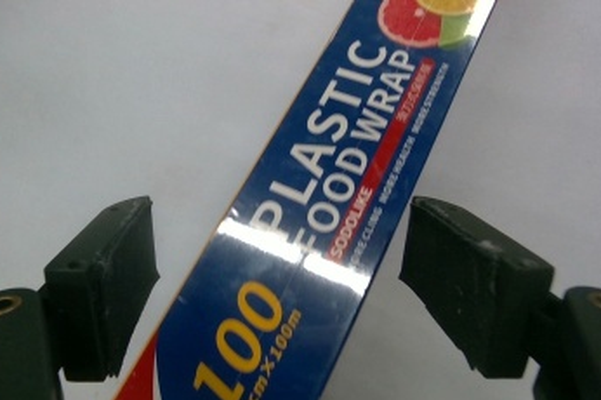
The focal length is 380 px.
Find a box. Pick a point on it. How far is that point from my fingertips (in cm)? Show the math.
Where the fingertips would meet: pixel (287, 237), depth ≈ 11.2 cm
Box: pixel (238, 355), depth ≈ 10.6 cm
Ahead = object depth − fingertip depth = 10.6 − 11.2 = -0.6 cm
Right of the fingertips ≈ -1.4 cm
Down from the fingertips ≈ 3.3 cm
Total distance = √(ahead² + right² + down²) = √((-0.6)² + (-1.4)² + 3.3²) = 3.6 cm
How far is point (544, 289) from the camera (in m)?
0.067
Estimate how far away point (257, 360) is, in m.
0.105
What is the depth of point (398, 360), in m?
0.143
